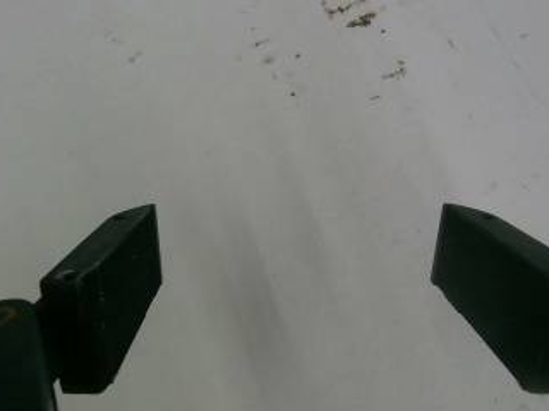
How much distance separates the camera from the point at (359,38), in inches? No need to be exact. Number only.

8

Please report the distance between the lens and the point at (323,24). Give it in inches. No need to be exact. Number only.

8

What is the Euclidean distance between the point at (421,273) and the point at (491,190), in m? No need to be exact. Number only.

0.05

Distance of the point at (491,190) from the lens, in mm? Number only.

181

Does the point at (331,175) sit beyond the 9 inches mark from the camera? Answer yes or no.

no

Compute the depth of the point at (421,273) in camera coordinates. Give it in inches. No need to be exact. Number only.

7

